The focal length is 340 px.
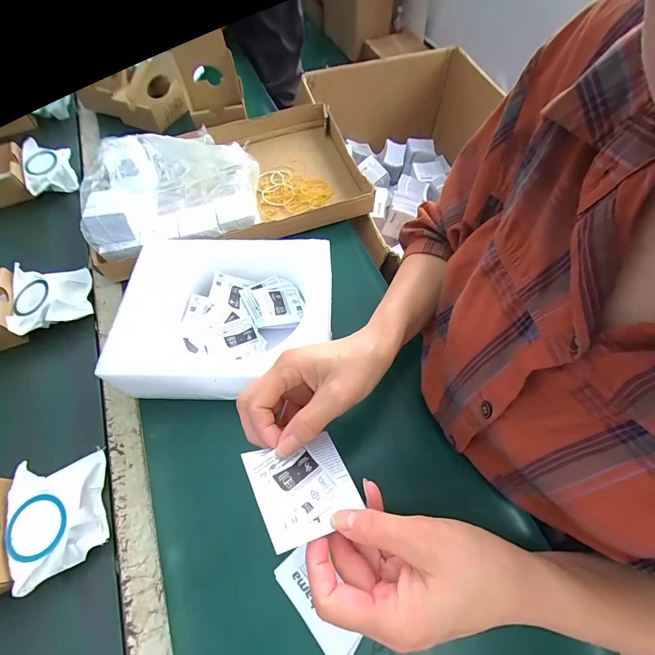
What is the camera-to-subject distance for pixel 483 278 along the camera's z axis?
264 millimetres

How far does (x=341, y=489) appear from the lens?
10.03 inches

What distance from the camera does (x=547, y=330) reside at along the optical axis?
8.53 inches

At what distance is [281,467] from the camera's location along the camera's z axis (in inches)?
9.90

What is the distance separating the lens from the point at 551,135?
0.707ft

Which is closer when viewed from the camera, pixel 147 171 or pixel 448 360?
pixel 448 360

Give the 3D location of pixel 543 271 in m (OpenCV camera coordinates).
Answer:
(0.139, -0.036, 0.220)

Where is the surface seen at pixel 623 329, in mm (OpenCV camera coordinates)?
(153, 1, 177)

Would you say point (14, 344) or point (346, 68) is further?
point (346, 68)

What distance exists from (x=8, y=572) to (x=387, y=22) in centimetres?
298.4

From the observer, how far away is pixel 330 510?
0.786 ft

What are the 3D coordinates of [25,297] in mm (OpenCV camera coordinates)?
(-402, -40, 455)

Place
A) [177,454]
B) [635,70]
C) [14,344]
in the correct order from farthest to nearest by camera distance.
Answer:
[14,344], [177,454], [635,70]

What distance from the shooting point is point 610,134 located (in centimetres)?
17.9

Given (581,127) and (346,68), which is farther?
(346,68)

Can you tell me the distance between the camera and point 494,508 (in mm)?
376

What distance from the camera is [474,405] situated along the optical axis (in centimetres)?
27.3

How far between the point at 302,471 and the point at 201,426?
182 millimetres

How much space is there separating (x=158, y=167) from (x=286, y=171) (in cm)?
20.0

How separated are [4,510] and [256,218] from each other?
0.424 meters

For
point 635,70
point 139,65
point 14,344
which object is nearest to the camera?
point 635,70

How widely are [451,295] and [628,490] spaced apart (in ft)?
0.642

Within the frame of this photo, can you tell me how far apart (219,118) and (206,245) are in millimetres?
354
